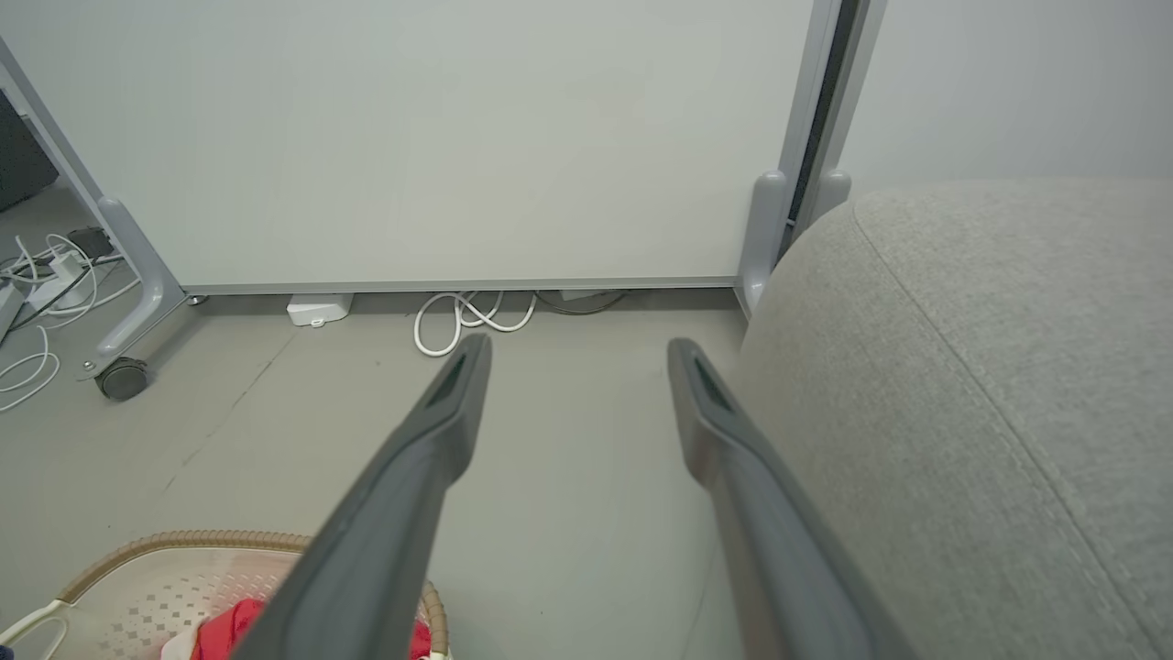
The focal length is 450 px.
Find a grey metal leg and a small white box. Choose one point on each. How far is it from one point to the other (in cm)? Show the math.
Grey metal leg: at (137, 270), depth ~ 69.9 cm
Small white box: at (319, 308), depth ~ 76.3 cm
Offset across the image ~ 27.9 cm
Depth offset = 76.3 - 69.9 = 6.4 cm
Total distance = sqrt(offset across the image**2 + depth offset**2) = sqrt(27.9**2 + 6.4**2) = 28.6 cm
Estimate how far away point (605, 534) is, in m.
0.479
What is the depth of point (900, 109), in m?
0.513
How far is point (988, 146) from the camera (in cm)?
53.1
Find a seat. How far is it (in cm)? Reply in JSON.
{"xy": [963, 412], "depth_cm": 17.3}
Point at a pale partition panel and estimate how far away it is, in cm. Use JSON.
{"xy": [412, 137], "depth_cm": 56.4}
